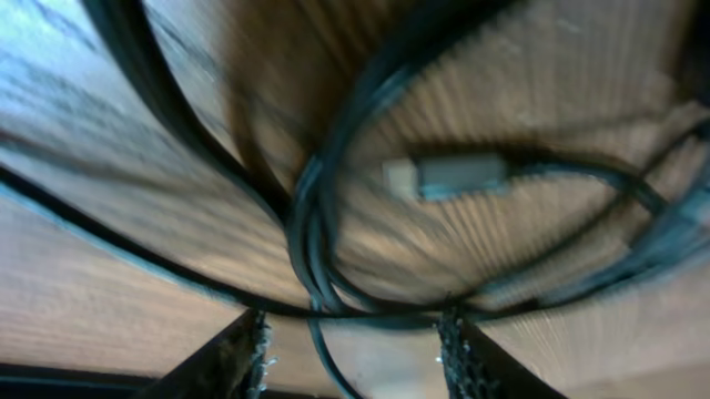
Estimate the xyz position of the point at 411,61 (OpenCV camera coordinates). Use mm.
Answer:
(10, -25, 64)

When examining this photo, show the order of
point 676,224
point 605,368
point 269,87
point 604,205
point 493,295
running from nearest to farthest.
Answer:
point 269,87 < point 604,205 < point 676,224 < point 493,295 < point 605,368

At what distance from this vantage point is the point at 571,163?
0.10 m

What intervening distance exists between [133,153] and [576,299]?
0.753 feet

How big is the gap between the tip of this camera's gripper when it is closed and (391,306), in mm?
82

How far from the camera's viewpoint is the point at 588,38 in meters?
0.07

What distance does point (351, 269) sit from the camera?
0.14 meters

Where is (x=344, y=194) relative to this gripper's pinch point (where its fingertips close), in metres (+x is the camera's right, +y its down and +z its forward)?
(-0.002, -0.035, 0.001)

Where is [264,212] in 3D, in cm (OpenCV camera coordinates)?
(-2.5, 0.3, 9.8)

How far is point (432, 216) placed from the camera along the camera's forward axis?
0.11m

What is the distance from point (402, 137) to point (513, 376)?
0.168 ft

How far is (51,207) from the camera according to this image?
85 mm

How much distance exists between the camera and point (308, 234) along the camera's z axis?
0.347 ft

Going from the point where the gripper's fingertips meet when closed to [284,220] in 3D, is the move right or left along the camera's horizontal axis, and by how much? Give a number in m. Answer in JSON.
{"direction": "left", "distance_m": 0.019}

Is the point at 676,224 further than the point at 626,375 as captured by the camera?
No

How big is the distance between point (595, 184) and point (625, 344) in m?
0.36

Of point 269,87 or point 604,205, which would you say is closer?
point 269,87

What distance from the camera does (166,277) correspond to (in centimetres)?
12.1

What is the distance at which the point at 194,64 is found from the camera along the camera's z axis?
61 millimetres

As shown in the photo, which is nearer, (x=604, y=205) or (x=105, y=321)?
(x=604, y=205)

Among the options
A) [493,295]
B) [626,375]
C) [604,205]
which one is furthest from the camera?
[626,375]

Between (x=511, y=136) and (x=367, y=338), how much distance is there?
0.16 metres

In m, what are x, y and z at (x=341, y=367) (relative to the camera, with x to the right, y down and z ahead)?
(-0.011, 0.126, 0.270)

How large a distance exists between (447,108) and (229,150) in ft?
0.16

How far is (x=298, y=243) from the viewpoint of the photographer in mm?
108

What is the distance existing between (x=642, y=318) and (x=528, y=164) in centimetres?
27.1

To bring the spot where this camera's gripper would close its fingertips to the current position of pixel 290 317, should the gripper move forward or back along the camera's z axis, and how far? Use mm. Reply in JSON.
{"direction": "forward", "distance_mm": 72}
